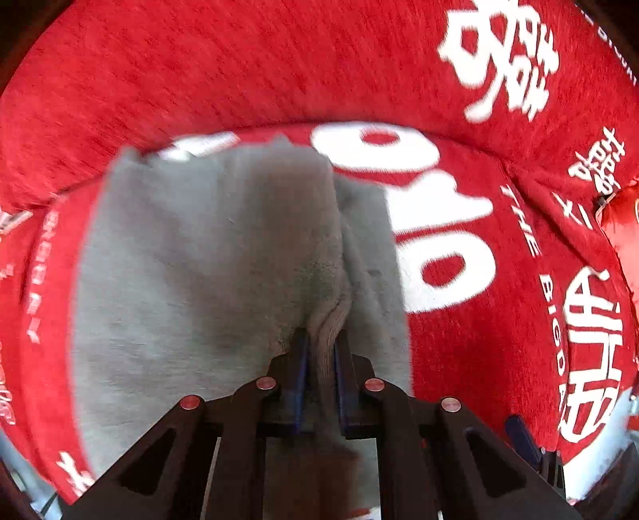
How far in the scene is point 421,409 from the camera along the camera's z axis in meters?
0.07

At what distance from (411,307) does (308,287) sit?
0.08m

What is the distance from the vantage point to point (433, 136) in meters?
0.23

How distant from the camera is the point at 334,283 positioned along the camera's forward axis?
0.427ft

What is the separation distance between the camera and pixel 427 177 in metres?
0.21

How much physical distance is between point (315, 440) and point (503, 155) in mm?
365

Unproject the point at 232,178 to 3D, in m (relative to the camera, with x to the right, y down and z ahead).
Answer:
(-0.060, -0.063, 0.148)

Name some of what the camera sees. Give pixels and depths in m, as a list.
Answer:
- small grey garment [208, 257]: 0.131 m

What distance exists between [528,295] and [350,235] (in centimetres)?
19.3

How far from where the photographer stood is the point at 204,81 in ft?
0.43

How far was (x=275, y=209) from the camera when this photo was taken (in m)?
0.14

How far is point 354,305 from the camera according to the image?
5.41 inches

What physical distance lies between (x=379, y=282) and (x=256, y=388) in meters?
0.10

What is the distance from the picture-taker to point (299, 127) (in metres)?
0.20

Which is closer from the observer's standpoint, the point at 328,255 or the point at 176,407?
the point at 176,407

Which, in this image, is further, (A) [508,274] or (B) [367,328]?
(A) [508,274]

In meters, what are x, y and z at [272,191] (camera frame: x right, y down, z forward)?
(-0.030, -0.050, 0.143)

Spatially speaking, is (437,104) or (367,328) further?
(437,104)
